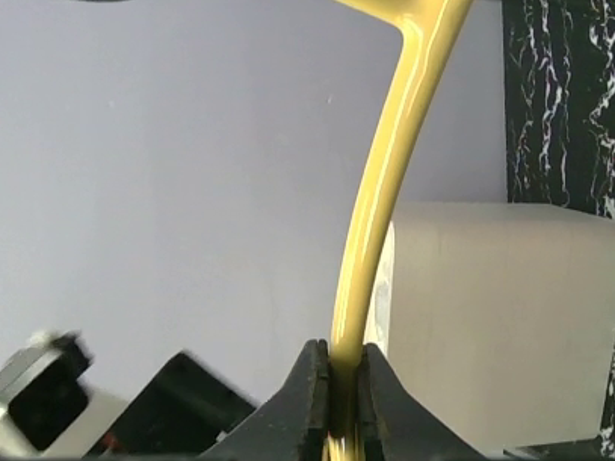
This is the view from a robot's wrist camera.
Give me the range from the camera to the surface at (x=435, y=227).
It's 60.1 cm away.
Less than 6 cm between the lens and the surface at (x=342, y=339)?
nope
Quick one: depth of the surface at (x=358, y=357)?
12.3 cm, roughly.
